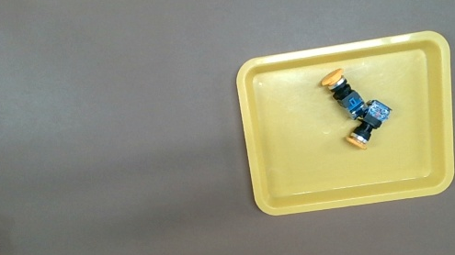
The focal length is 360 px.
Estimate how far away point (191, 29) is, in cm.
57.6
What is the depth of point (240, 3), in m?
0.564
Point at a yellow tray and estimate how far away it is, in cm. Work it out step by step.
Location: (305, 170)
Endpoints: (246, 140), (450, 109)
Span in the image = sqrt((450 - 246)^2 + (140 - 109)^2) = 206 px
True span ≈ 33.4 cm
Distance = focal length * true span / span in the image = 360 * 33.4 / 206 = 58.4 cm
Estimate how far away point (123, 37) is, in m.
0.584
